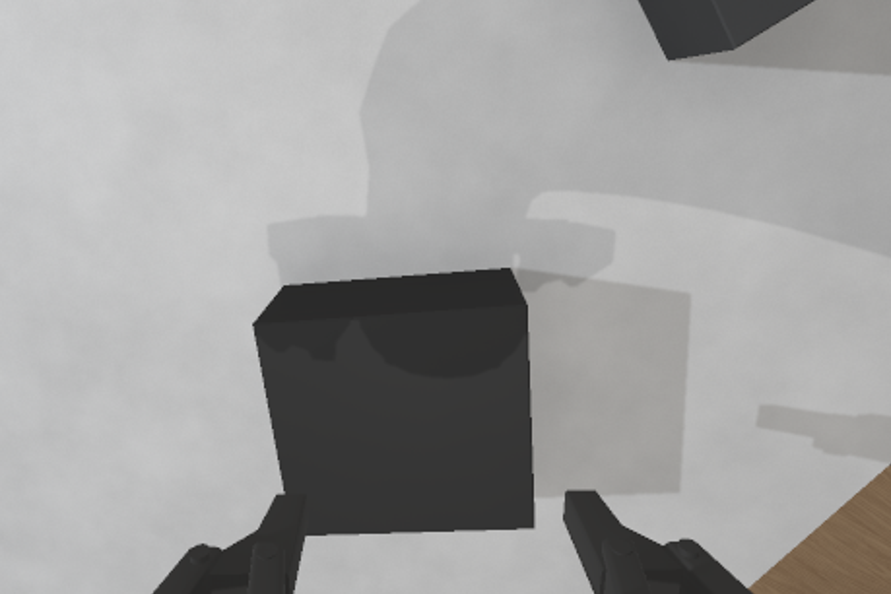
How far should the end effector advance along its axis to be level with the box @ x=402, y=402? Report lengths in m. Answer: About 0.063 m along the axis.
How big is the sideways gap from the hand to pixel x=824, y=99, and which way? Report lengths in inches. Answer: Looks like 5.9 in to the right.
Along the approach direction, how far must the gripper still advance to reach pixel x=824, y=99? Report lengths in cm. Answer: Close to 9.8 cm.
